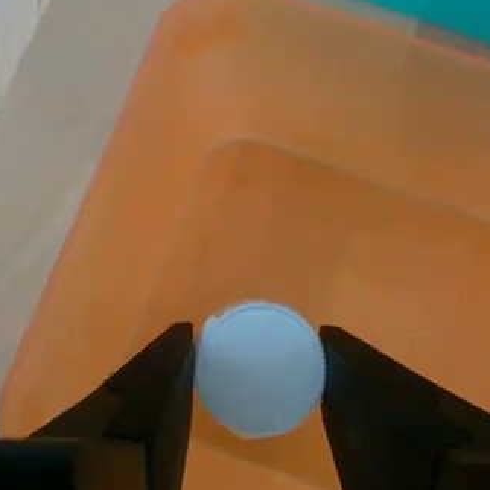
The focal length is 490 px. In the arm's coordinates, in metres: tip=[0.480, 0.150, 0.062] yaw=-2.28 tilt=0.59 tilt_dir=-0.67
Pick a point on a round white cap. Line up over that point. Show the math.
Round white cap: at (259, 365)
Spot straight below the gripper: (261, 350)
Error right in the picture ≈ 0.000 m
Error up in the picture ≈ -0.004 m
Picture right, in the arm's axes = (cos(yaw), sin(yaw)) = (cos(-2.28), sin(-2.28)) = (-0.651, -0.759)
Picture up, in the arm's axes = (-sin(yaw), cos(yaw)) = (0.759, -0.651)
Move = error right × picture right + error up × picture up = 0.000 × (-0.651, -0.759) + (-0.004) × (0.759, -0.651) = (-0.003, 0.003) m
New position = tip + move = (0.480, 0.150) + (-0.003, 0.003) = (0.477, 0.153) m
Distance to move = √((-0.003)² + 0.003²) = 0.004 m
Lined up already (within 0.02 m)? 0.004 < 0.02, so yes
